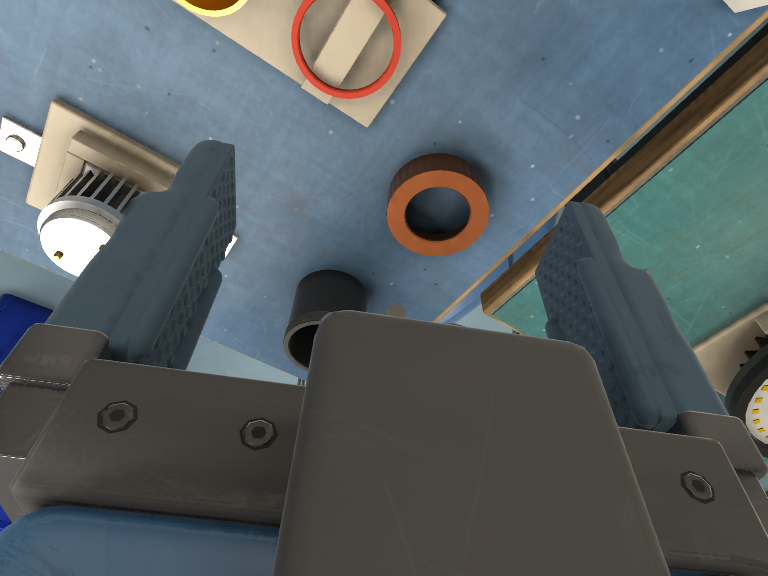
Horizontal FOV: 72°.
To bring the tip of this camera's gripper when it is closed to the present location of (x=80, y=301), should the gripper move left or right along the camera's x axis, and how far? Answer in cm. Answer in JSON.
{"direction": "left", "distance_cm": 5.7}

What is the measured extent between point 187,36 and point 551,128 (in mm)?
198

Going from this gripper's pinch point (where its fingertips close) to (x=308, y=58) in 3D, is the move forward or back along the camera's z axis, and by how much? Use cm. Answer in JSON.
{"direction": "forward", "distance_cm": 10.9}

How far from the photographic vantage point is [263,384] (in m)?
0.07

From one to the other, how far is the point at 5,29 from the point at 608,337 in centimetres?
31.9

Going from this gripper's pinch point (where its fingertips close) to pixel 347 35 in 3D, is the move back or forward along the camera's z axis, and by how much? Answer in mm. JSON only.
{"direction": "forward", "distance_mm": 92}

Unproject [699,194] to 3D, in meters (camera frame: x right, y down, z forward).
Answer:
(0.190, -0.056, 0.316)

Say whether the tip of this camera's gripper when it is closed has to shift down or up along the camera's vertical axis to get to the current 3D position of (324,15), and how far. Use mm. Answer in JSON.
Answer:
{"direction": "up", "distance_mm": 109}

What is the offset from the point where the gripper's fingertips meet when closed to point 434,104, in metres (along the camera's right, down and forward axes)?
(0.024, -0.077, 0.128)

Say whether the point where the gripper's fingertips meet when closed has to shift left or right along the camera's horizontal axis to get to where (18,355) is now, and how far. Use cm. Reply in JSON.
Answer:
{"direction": "left", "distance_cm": 6.0}

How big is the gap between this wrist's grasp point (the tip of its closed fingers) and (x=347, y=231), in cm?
18.8

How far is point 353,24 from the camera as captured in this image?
245 millimetres

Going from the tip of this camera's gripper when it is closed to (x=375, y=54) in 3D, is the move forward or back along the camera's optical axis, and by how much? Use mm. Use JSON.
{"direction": "forward", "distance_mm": 107}

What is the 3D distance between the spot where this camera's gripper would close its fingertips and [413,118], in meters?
0.15

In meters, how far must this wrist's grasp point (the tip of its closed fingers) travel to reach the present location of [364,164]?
0.16

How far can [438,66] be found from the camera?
10.68 inches

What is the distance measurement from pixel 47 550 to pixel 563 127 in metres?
0.30

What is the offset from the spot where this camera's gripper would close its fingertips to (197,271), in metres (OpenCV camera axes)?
(-0.048, 0.018, -0.033)

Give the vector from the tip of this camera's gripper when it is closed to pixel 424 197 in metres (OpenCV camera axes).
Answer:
(0.021, -0.033, 0.167)

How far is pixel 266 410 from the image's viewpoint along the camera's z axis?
0.07 metres
